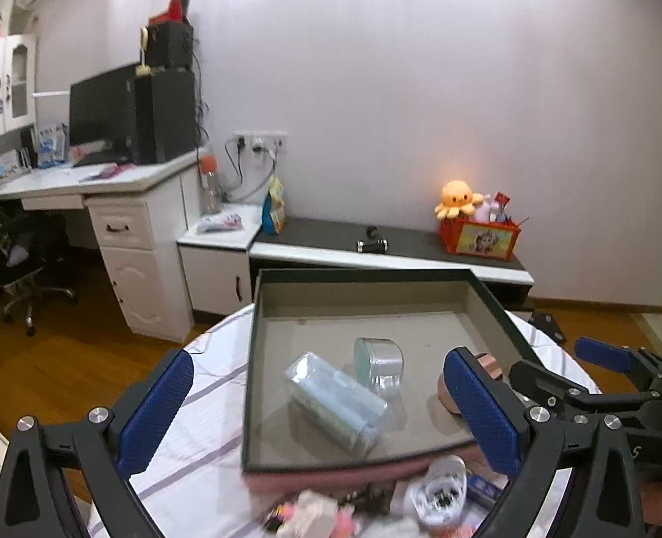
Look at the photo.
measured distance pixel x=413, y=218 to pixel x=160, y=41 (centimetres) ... 134.9
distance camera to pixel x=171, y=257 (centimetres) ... 106.0
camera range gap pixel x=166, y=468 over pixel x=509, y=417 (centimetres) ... 11.9
